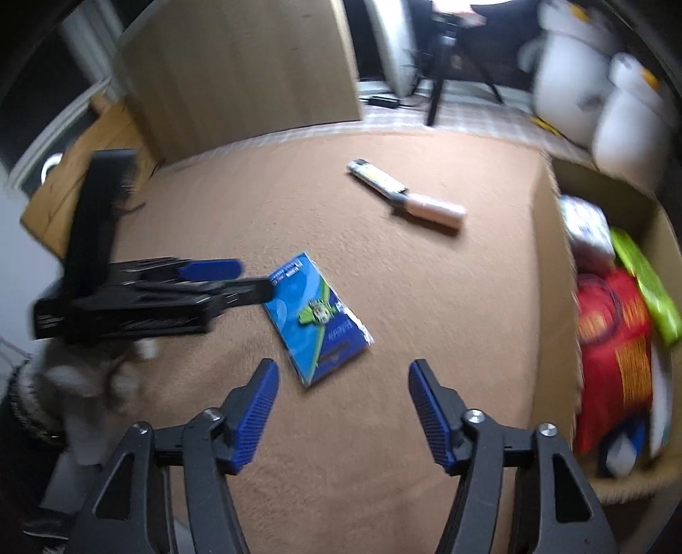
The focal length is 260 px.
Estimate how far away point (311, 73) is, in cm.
30.8
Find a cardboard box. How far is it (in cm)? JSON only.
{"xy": [553, 181], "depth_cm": 14.0}
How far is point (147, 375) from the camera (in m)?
0.24
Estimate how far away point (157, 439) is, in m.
0.06
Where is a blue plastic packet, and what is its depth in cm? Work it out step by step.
Position in the image: (320, 333)
Edge pixels: (281, 337), (337, 296)
Apparent size = √((337 - 281)² + (337 - 296)²) = 69 px
Physical size ≈ 5.7 cm
Depth = focal length · physical size / apparent size = 260 · 5.7 / 69 = 21.5 cm
